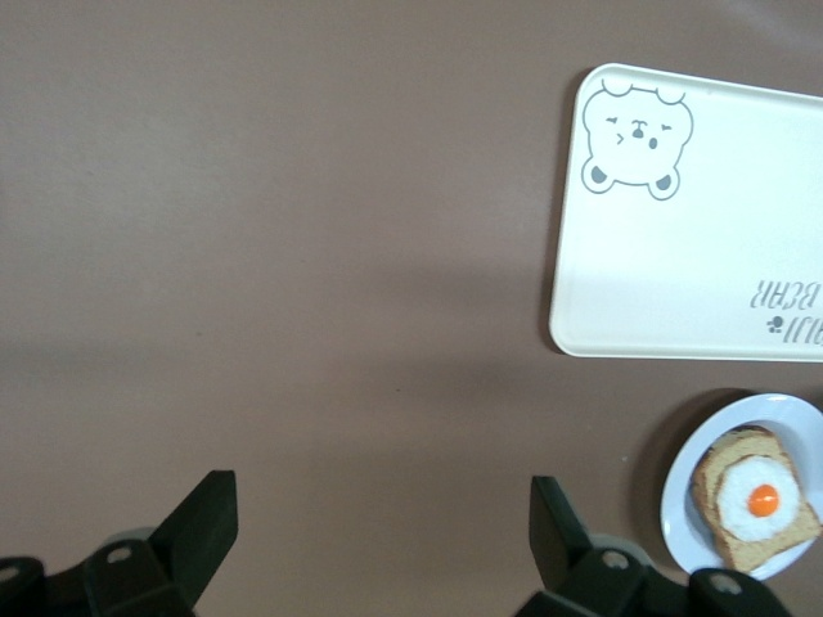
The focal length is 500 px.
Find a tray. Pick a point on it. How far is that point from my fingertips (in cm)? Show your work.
Where the fingertips would meet: pixel (384, 502), depth ~ 16.4 cm
Tray: pixel (689, 253), depth ~ 49.3 cm
Ahead = object depth - fingertip depth = 49.3 - 16.4 = 32.9 cm
Right of the fingertips ~ 28.4 cm
Down from the fingertips ~ -12.2 cm
Straight-line distance = sqrt(ahead**2 + right**2 + down**2) = sqrt(32.9**2 + 28.4**2 + (-12.2)**2) = 45.1 cm
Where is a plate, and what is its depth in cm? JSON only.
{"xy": [792, 418], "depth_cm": 51.7}
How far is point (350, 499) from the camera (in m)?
0.469
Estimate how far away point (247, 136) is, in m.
0.399
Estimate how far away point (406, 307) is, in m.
0.448
